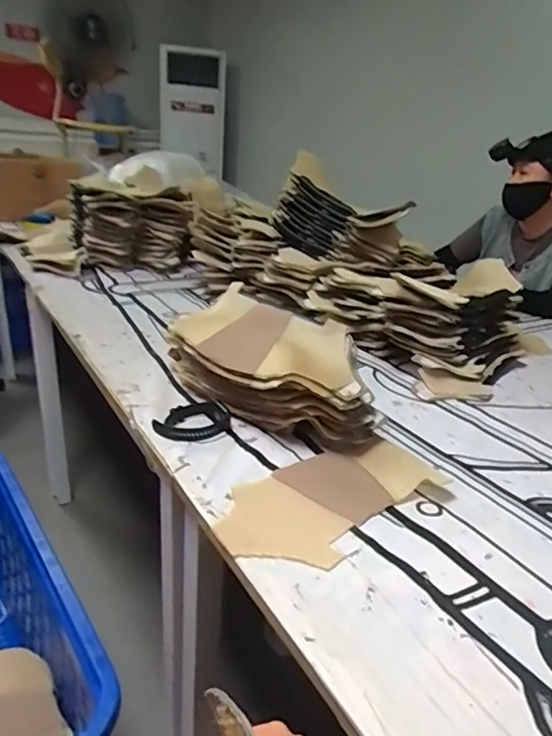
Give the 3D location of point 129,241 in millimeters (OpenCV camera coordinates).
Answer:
(-445, -385, 1568)

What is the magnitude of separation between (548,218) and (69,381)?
1614mm

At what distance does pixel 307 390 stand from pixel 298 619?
0.28m

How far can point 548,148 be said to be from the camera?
63.60 inches

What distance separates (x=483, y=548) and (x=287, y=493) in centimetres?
21.8

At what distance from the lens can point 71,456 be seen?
1.84 metres

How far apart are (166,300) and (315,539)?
992 millimetres

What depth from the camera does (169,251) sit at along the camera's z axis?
1569 millimetres

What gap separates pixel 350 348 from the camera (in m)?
0.72

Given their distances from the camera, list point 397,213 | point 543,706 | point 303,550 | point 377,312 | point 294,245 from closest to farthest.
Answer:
point 543,706 → point 303,550 → point 377,312 → point 397,213 → point 294,245

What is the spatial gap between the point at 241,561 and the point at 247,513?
65mm

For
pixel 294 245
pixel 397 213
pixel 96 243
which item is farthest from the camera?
pixel 96 243

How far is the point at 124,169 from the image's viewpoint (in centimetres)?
237.6

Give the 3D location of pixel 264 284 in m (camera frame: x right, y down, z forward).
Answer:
(-0.029, -0.204, 1.258)

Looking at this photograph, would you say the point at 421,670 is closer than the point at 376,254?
Yes

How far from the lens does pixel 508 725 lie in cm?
37.9

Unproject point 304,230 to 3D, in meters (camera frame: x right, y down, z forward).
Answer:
(0.072, -0.343, 1.287)

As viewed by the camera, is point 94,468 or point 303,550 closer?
point 303,550

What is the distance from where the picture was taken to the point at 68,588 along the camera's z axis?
938 mm

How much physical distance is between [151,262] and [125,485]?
0.72 m

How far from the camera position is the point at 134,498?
1.67 meters

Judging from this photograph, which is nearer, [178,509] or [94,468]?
[178,509]

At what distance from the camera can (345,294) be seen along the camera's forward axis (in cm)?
107.3
